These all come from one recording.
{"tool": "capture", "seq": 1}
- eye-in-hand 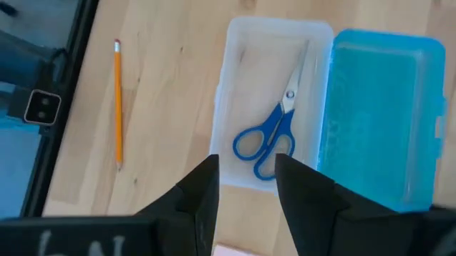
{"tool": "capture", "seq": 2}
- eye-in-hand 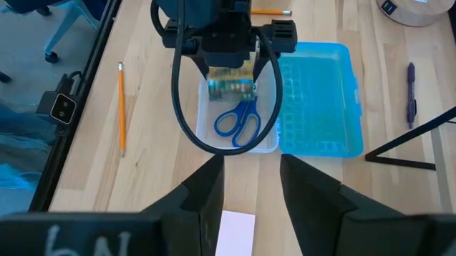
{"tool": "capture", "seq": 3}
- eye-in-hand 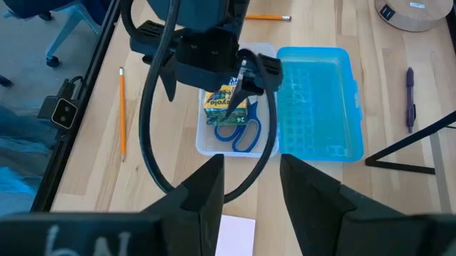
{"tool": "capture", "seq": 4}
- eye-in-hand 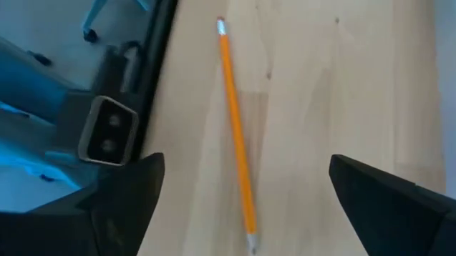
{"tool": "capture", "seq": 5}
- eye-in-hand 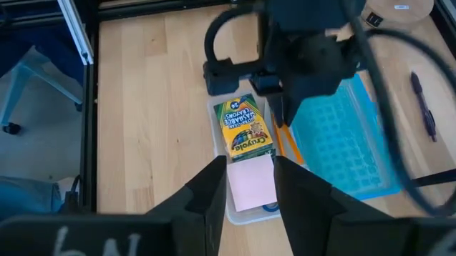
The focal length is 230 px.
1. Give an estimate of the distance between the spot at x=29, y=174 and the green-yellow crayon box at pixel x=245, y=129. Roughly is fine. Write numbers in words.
One hundred twenty-nine centimetres
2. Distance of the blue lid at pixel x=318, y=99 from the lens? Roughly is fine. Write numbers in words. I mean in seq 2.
Forty-three centimetres
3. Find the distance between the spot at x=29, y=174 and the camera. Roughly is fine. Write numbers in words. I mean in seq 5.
One hundred fifteen centimetres
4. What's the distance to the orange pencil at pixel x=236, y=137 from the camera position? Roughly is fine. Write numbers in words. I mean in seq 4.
Eighteen centimetres
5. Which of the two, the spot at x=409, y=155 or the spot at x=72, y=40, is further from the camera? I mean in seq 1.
The spot at x=72, y=40
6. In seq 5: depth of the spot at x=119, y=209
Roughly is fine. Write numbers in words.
Thirty-eight centimetres
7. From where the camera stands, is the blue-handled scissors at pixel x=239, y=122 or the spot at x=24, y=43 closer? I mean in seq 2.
The blue-handled scissors at pixel x=239, y=122
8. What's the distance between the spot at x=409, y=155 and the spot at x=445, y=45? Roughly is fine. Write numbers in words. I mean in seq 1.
Sixteen centimetres
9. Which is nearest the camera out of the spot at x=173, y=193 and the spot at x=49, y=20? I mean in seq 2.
The spot at x=173, y=193
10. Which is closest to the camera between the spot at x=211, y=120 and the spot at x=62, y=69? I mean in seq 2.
The spot at x=211, y=120
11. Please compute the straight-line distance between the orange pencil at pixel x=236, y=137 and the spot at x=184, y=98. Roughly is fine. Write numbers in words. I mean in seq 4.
Six centimetres
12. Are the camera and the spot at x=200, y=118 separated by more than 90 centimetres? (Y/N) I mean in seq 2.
N
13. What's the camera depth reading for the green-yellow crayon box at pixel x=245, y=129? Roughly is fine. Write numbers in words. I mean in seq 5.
Thirty-eight centimetres
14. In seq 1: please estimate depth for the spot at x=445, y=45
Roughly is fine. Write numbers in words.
Thirty-one centimetres
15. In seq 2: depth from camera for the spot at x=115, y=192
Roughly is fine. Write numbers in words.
Thirty-eight centimetres
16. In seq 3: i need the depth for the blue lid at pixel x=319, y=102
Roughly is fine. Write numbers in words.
Forty-three centimetres
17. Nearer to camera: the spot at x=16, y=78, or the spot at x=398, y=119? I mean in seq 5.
The spot at x=398, y=119
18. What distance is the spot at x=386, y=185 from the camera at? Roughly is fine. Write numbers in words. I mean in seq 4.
Eight centimetres
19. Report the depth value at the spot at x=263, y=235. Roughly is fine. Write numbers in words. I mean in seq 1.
Thirty-one centimetres
